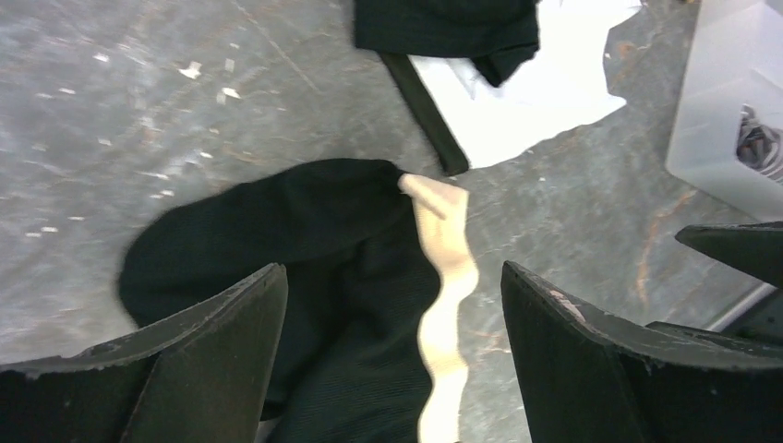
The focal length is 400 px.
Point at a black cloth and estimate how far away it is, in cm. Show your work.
Position in the image: (482, 31)
Edge pixels: (355, 43), (538, 43)
Size in the image = 538 - 355 = 183 px
Physical size ≈ 11.9 cm
Distance = focal length * physical size / size in the image = 400 * 11.9 / 183 = 26.0 cm
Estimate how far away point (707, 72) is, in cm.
35.5
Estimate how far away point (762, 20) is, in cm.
33.6
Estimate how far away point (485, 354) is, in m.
0.296
